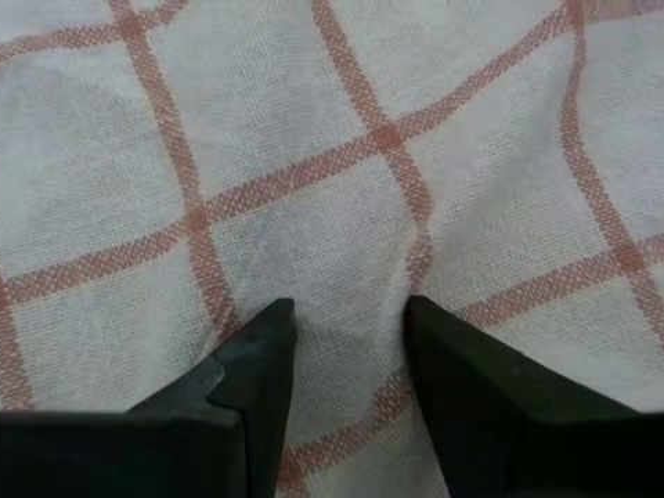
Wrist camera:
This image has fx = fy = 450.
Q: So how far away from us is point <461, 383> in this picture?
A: 7.7 cm
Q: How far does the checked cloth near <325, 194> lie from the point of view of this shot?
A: 10.8 cm
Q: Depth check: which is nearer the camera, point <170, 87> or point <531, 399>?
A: point <531, 399>
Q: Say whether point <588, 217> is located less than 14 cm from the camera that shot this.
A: yep
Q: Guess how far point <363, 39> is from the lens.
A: 11.8 cm
